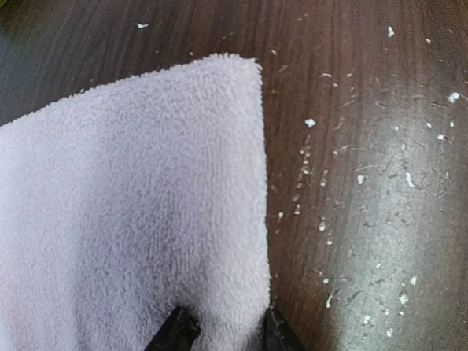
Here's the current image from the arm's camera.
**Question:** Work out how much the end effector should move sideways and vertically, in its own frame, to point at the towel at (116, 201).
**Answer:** 43 millimeters to the left and 41 millimeters up

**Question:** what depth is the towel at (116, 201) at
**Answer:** approx. 97 millimeters

